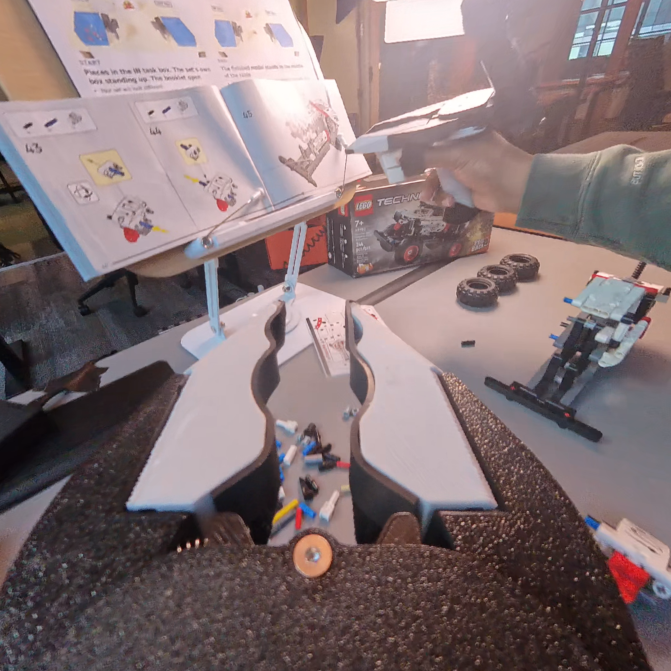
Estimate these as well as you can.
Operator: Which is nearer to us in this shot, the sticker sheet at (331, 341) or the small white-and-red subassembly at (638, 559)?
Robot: The small white-and-red subassembly
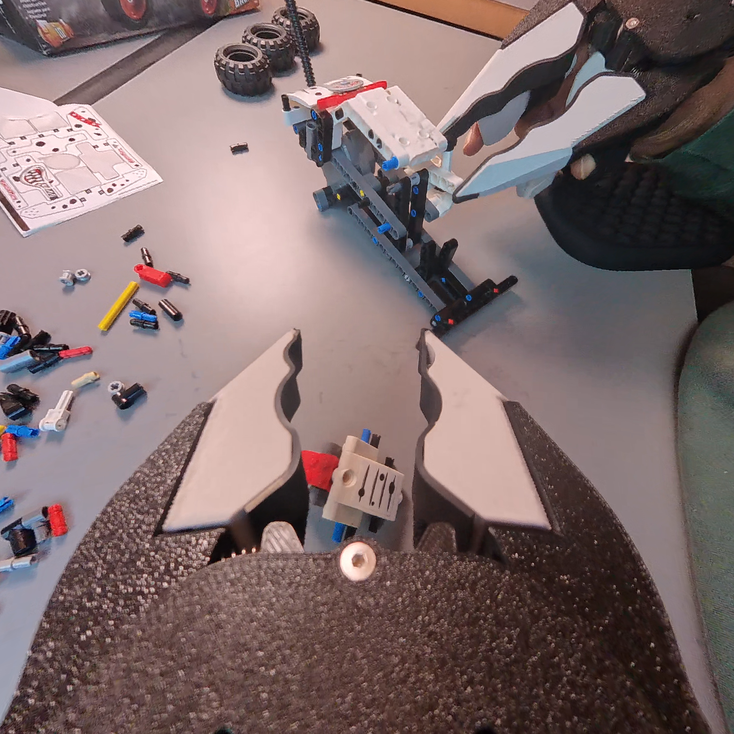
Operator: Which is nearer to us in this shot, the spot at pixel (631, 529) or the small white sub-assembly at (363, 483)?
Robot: The small white sub-assembly at (363, 483)
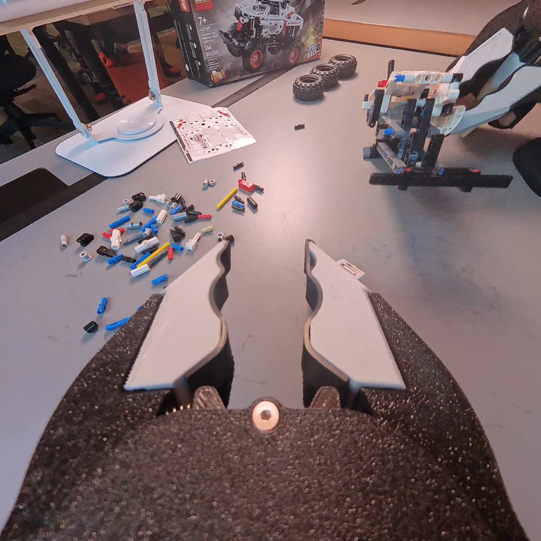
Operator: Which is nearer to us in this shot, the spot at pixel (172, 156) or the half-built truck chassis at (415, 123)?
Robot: The half-built truck chassis at (415, 123)
